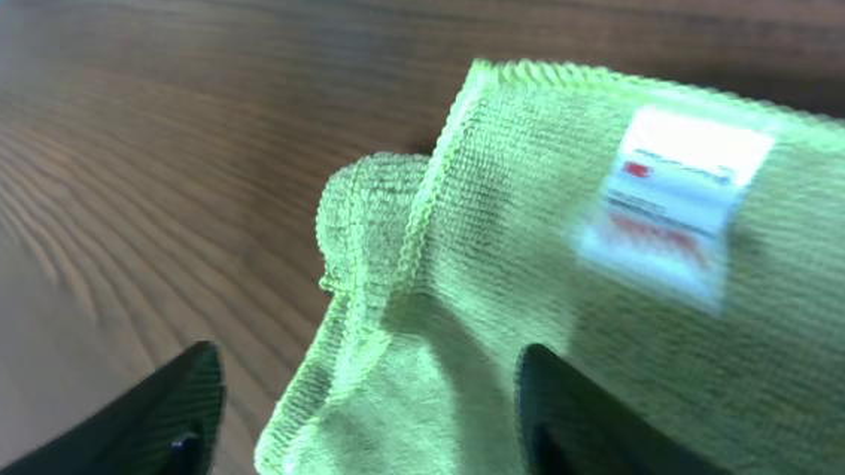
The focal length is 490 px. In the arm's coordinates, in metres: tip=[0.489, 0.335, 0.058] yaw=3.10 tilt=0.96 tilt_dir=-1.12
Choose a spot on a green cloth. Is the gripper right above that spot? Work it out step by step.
Green cloth: pixel (456, 280)
Going straight down, the gripper lands at: (435, 385)
Offset right in the image: about 0.010 m
Offset up in the image: about 0.024 m
Image right, in the arm's axes = (cos(yaw), sin(yaw)) = (cos(3.10), sin(3.10)) = (-0.999, 0.042)
Image up, in the arm's axes = (-sin(yaw), cos(yaw)) = (-0.042, -0.999)
Move = offset right * image right + offset up * image up = 0.010 * (-0.999, 0.042) + 0.024 * (-0.042, -0.999) = (-0.011, -0.024) m
Target = tip + move = (0.489, 0.335) + (-0.011, -0.024) = (0.478, 0.311) m
Length of the move = sqrt((-0.011)^2 + (-0.024)^2) = 0.026 m
Lined up (within 0.02 m)? 0.026 >= 0.02, so no
